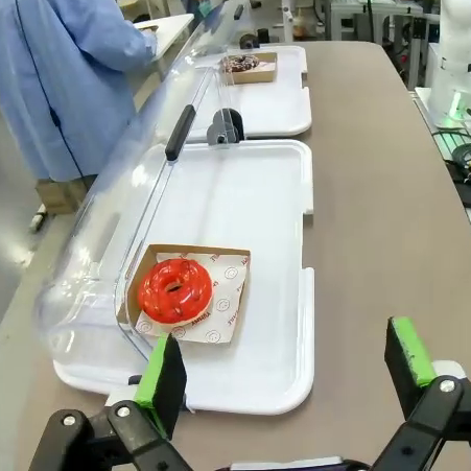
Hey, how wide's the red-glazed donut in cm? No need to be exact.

9 cm.

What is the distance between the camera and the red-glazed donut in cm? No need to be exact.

45 cm.

